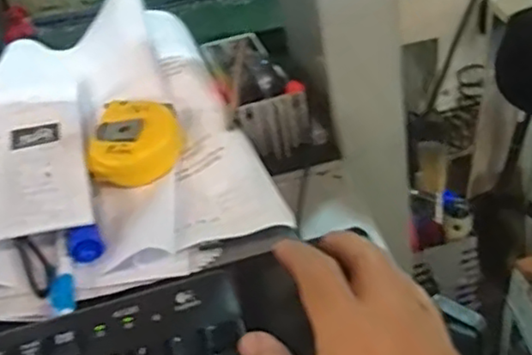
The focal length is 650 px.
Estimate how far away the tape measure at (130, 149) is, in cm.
49.2
